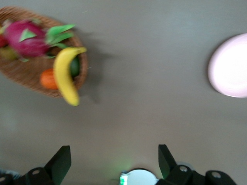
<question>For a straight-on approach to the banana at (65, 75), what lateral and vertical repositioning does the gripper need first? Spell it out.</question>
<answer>one hundred fifty-nine millimetres to the left; seventy-nine millimetres up</answer>
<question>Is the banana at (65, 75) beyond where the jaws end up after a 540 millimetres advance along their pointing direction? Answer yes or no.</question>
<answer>no</answer>
